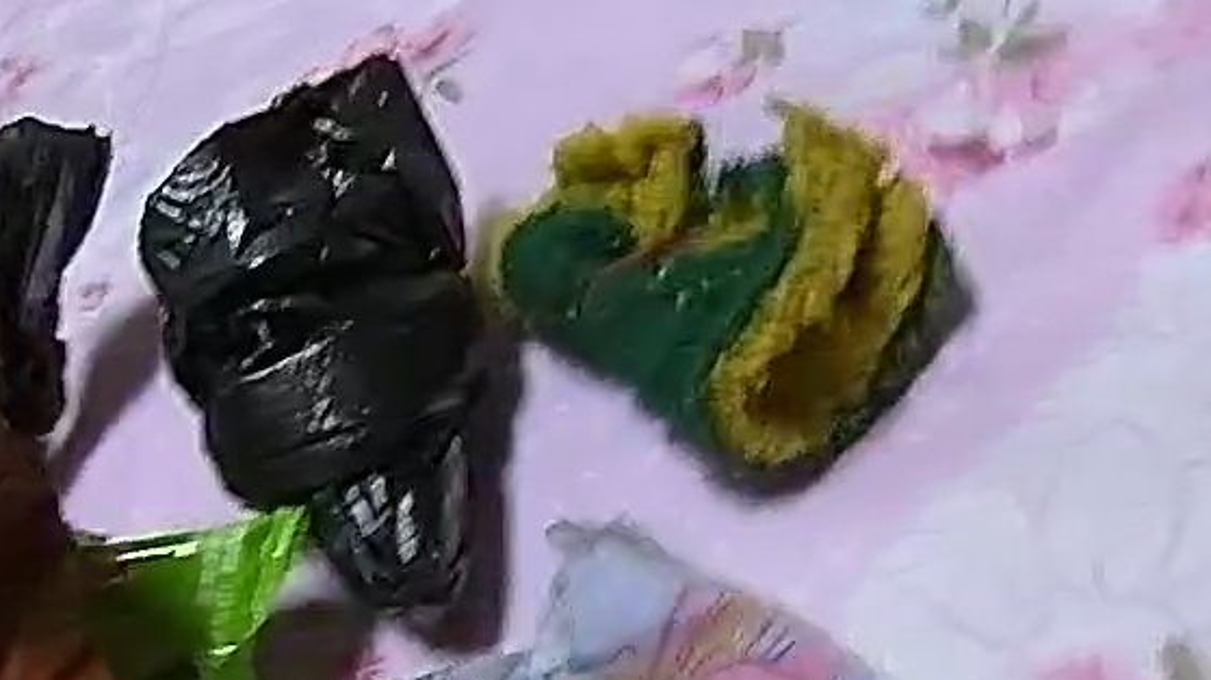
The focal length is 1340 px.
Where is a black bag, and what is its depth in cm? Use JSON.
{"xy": [304, 254], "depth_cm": 17.6}
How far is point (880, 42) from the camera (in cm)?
21.9
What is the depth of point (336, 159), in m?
0.183
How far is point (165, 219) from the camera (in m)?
0.179
